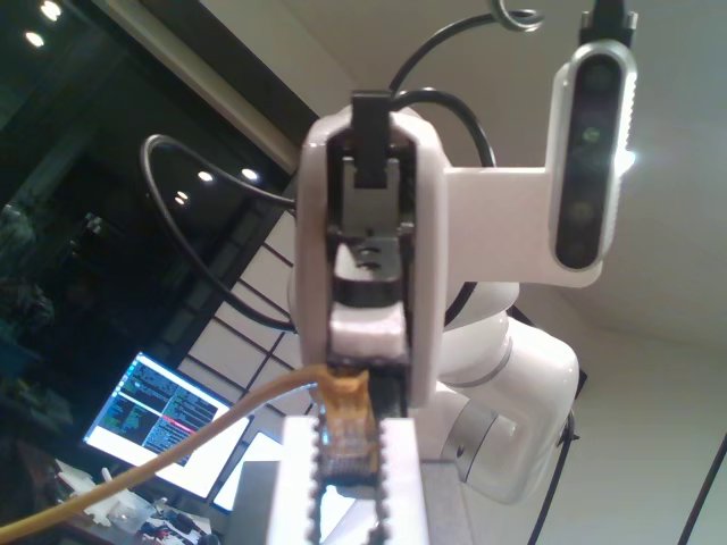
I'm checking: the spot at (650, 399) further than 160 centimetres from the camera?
Yes.
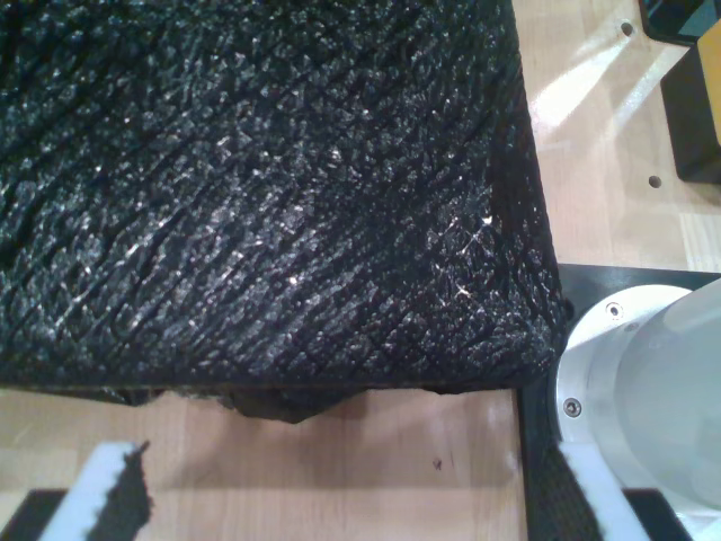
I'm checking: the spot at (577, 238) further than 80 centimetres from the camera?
No.
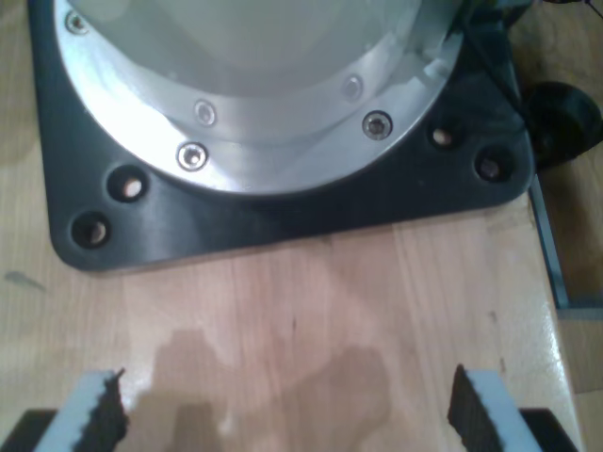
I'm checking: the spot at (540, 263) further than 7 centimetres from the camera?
Yes.
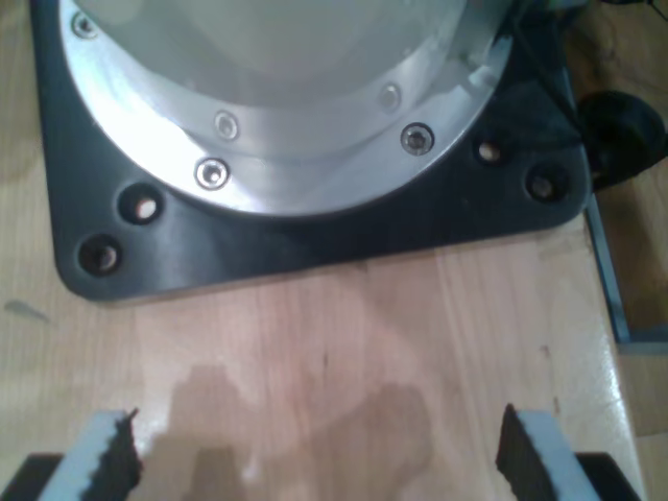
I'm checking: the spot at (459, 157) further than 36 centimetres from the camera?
No.
